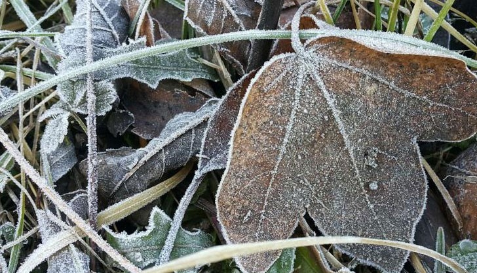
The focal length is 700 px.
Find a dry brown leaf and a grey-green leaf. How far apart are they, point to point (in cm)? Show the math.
Dry brown leaf: pixel (159, 105), depth ≈ 26.7 cm
Grey-green leaf: pixel (156, 67), depth ≈ 26.2 cm
Offset across the image ≈ 1.4 cm
Depth offset = 26.7 - 26.2 = 0.5 cm
Distance = sqrt(offset across the image^2 + depth offset^2) = sqrt(1.4^2 + 0.5^2) = 1.5 cm
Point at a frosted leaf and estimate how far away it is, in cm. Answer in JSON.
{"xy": [151, 157], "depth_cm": 24.6}
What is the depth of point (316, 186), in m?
0.230
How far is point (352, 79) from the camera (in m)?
0.229
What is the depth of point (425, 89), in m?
0.229
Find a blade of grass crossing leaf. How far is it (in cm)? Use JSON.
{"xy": [141, 199], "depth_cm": 24.5}
